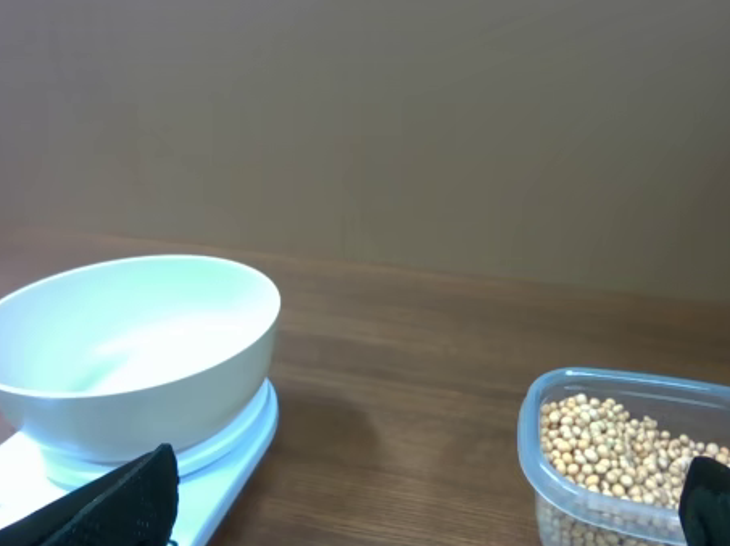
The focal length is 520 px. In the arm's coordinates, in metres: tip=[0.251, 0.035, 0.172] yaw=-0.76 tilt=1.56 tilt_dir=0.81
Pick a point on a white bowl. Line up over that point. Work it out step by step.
White bowl: at (116, 356)
Going straight down, the gripper lands: below the image
Gap right in the image ≈ -0.215 m
Gap up in the image ≈ 0.237 m
Image right, in the arm's axes = (cos(yaw), sin(yaw)) = (cos(-0.76), sin(-0.76)) = (0.725, -0.689)
Image up, in the arm's axes = (-sin(yaw), cos(yaw)) = (0.689, 0.725)
Move = gap right × image right + gap up × image up = -0.215 × (0.725, -0.689) + 0.237 × (0.689, 0.725) = (0.007, 0.320) m
New position = tip + move = (0.251, 0.035) + (0.007, 0.320) = (0.258, 0.355) m
Length of the move = √(0.007² + 0.320²) = 0.320 m
Lined up already (within 0.02 m)? 0.320 ≥ 0.02, so no
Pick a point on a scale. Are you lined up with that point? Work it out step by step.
Scale: at (20, 477)
Going straight down, the gripper lands: below the image
Gap right in the image ≈ -0.225 m
Gap up in the image ≈ 0.147 m
Image right, in the arm's axes = (cos(yaw), sin(yaw)) = (cos(-0.76), sin(-0.76)) = (0.725, -0.689)
Image up, in the arm's axes = (-sin(yaw), cos(yaw)) = (0.689, 0.725)
Move = gap right × image right + gap up × image up = -0.225 × (0.725, -0.689) + 0.147 × (0.689, 0.725) = (-0.062, 0.262) m
New position = tip + move = (0.251, 0.035) + (-0.062, 0.262) = (0.189, 0.297) m
Length of the move = √((-0.062)² + 0.262²) = 0.269 m
Lined up (within 0.02 m)? 0.269 ≥ 0.02, so no
